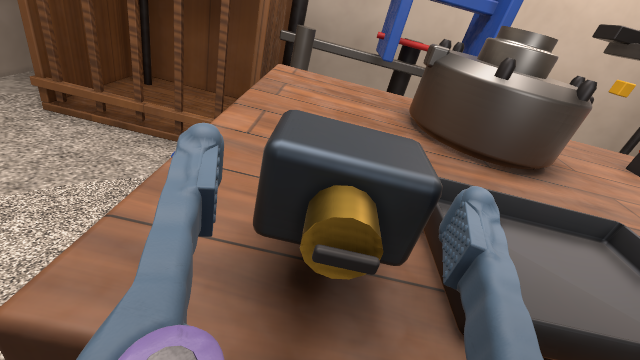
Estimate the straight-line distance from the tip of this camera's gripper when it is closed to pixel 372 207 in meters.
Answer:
0.02

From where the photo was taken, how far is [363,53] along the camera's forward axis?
1.63 metres

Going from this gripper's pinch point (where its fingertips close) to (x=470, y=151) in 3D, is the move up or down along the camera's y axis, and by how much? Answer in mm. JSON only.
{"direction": "up", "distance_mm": 45}

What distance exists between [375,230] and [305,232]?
0.096 feet

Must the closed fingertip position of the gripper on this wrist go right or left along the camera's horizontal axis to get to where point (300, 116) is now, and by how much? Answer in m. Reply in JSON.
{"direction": "left", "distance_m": 0.019}

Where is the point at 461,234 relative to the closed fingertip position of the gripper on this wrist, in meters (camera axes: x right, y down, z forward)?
(0.044, 0.019, -0.023)

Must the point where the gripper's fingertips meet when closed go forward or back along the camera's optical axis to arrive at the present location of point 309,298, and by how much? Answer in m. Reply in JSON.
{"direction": "forward", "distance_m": 0.048}

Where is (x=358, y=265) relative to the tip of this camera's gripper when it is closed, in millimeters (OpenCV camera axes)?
(7, 34, -11)

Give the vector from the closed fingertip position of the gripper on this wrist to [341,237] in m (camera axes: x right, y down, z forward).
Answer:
(0.001, 0.023, -0.008)

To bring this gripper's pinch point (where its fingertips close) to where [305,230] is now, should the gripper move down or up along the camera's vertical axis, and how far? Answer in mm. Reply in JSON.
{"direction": "down", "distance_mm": 21}

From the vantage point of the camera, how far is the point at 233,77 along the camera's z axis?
8.256ft

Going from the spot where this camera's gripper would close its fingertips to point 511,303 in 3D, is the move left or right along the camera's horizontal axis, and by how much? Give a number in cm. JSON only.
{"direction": "right", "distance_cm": 4.5}

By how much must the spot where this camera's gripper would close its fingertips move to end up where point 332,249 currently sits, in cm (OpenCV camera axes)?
(-0.3, 2.8, -1.1)

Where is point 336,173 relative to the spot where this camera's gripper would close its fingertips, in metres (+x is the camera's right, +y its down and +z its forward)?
(-0.001, -0.004, 0.005)

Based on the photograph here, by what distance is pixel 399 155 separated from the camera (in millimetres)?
158

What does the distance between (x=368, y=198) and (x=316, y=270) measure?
0.134ft

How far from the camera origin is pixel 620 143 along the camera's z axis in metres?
2.64

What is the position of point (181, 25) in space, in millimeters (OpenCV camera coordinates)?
(-695, -776, 1520)

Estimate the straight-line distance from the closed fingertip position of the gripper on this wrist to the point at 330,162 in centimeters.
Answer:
1.1

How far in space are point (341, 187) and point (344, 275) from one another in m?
0.04
